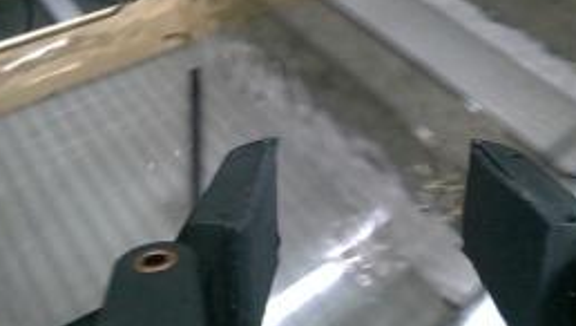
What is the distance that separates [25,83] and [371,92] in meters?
0.210

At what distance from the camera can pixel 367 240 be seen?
240 millimetres

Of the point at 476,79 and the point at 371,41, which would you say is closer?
the point at 371,41

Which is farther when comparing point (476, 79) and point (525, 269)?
point (476, 79)

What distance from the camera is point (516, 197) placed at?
3.01 inches

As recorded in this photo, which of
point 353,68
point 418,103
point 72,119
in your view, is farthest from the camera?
point 72,119

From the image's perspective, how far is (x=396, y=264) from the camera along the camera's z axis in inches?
9.16

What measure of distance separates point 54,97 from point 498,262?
0.932 ft

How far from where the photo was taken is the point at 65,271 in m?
0.230

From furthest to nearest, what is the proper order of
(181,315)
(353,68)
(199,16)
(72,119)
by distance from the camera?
1. (199,16)
2. (72,119)
3. (353,68)
4. (181,315)

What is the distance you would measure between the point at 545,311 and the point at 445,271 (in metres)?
0.168

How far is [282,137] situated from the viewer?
28.0 cm

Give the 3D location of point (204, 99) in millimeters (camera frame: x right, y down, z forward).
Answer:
(-50, -39, 298)

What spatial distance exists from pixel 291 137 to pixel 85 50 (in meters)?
0.139

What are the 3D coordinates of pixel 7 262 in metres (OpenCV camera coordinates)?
(-0.127, 0.045, 0.233)

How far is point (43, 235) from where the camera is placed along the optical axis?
241 millimetres

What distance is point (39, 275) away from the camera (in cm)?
22.8

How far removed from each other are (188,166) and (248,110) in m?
0.052

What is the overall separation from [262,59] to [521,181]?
0.662ft

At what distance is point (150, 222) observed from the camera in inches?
9.65

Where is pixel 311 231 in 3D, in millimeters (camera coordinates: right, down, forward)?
(12, 34, 242)

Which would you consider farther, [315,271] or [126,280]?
[315,271]

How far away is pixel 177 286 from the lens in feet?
0.208
